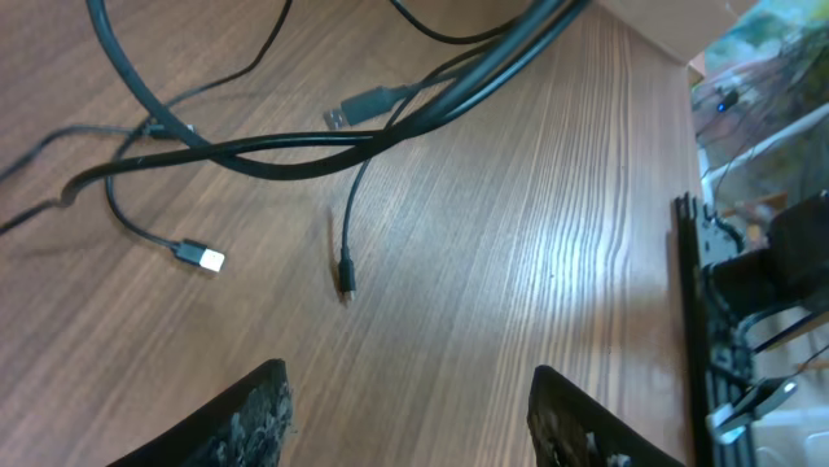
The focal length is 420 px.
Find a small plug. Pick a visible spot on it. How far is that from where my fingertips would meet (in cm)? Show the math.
Where the fingertips would meet: at (410, 383), depth ≈ 9.5 cm
Small plug: at (191, 252), depth ≈ 28.5 cm
Ahead = object depth − fingertip depth = 28.5 − 9.5 = 19.0 cm
Right of the fingertips ≈ -15.2 cm
Down from the fingertips ≈ -2.2 cm
Total distance = √(ahead² + right² + down²) = √(19.0² + (-15.2)² + (-2.2)²) = 24.4 cm
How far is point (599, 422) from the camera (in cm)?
6.7
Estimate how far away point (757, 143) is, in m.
2.185
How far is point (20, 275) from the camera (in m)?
0.246
